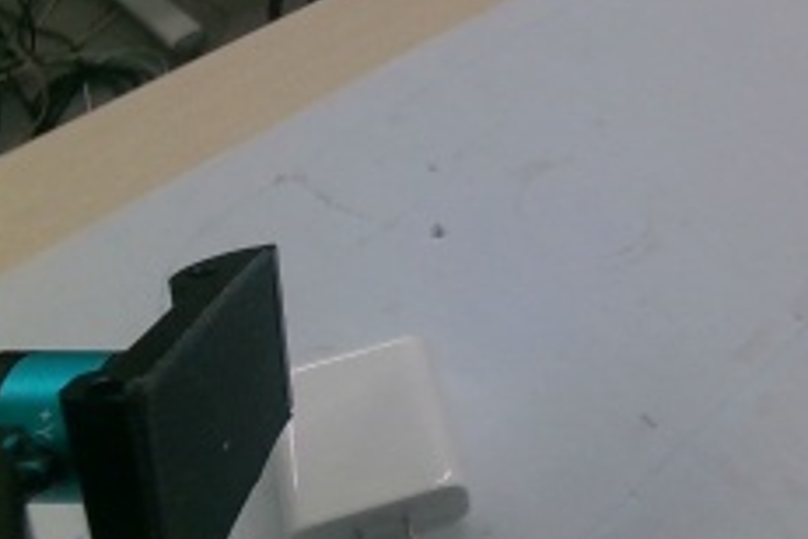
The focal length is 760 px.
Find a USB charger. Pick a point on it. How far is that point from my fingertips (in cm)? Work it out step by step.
Where the fingertips would meet: pixel (558, 334), depth ≈ 11.4 cm
USB charger: pixel (376, 449), depth ≈ 19.6 cm
Forward = object depth - fingertip depth = 19.6 - 11.4 = 8.2 cm
Right of the fingertips ≈ -4.0 cm
Down from the fingertips ≈ 3.5 cm
Distance = sqrt(forward^2 + right^2 + down^2) = sqrt(8.2^2 + (-4.0)^2 + 3.5^2) = 9.8 cm
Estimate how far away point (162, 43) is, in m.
1.39
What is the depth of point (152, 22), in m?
1.39
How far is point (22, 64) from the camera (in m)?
1.32
